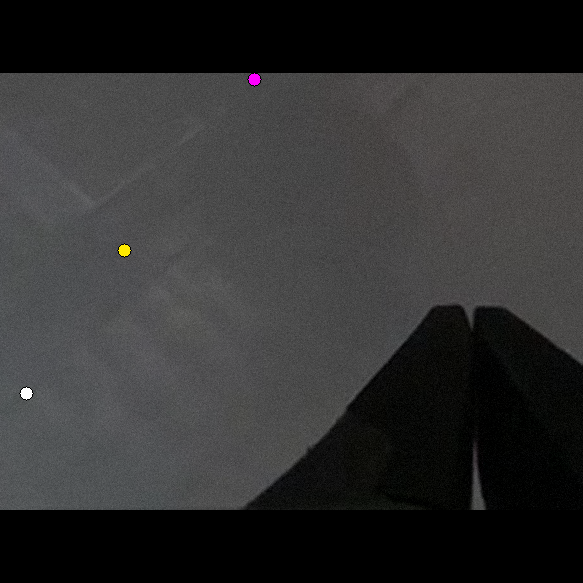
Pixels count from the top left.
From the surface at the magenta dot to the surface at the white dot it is 149 mm.
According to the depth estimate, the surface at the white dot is 240 mm from the camera.
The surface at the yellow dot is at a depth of 270 mm.
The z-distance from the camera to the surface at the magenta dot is 322 mm.
